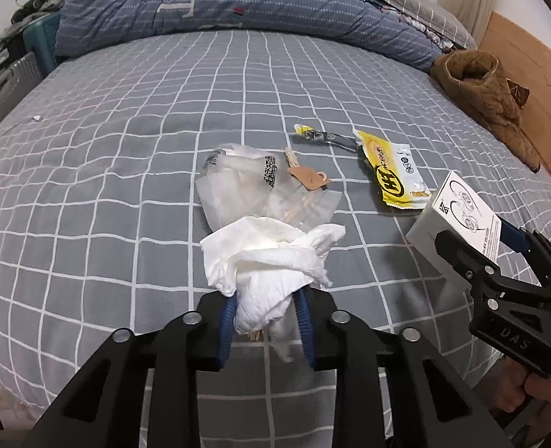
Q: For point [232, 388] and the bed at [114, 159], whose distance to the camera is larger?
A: The bed at [114, 159]
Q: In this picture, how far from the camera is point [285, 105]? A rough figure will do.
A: 12 inches
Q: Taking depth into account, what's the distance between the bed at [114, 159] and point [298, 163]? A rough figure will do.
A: 8 inches
